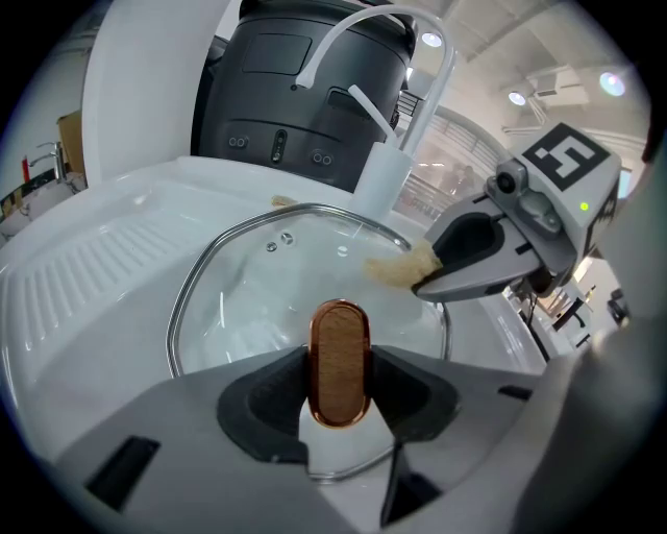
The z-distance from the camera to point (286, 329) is 23.8 centimetres.
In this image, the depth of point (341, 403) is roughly 7.7 centimetres.
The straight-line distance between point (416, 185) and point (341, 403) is 75.8 centimetres.
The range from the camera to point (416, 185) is 58.8 centimetres.
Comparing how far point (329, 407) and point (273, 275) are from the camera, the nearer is point (329, 407).
